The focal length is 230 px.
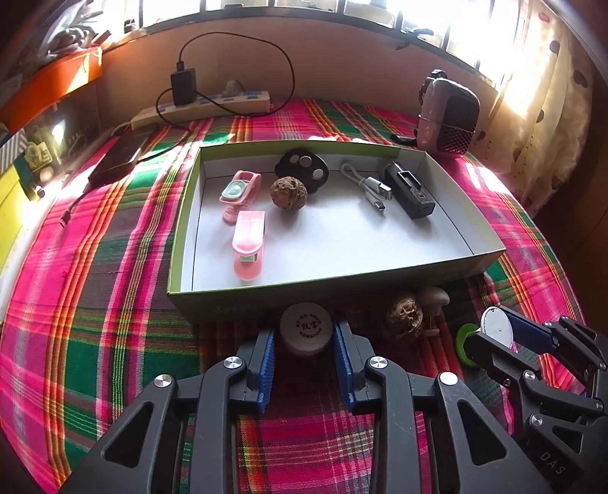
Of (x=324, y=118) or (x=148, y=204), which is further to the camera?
(x=324, y=118)

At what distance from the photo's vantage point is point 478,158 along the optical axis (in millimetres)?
557

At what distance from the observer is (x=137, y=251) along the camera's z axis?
0.479 feet

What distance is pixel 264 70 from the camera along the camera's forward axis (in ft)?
1.169

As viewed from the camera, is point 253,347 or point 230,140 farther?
point 230,140

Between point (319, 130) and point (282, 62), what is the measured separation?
0.229 meters

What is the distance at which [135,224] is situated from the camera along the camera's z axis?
0.164 metres

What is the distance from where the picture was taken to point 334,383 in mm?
111

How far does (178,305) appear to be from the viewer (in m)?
0.099

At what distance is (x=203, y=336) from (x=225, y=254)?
2.24 inches

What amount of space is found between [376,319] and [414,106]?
22.59 inches

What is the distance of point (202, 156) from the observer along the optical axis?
0.179 m

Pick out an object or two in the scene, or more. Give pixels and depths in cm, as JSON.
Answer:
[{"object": "matte black rectangular charger", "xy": [410, 190], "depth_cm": 19.2}, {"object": "glossy pink plastic clip", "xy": [248, 244], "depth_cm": 12.6}, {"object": "shallow green cardboard box", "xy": [323, 293], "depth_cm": 11.5}]

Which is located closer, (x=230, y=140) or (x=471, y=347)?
(x=471, y=347)

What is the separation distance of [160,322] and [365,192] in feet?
0.642

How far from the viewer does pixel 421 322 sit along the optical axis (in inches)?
4.46

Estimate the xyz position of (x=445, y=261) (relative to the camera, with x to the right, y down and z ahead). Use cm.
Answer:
(8.4, 0.2, 12.1)

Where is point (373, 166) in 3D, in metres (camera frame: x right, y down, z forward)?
(0.074, -0.097, 0.228)
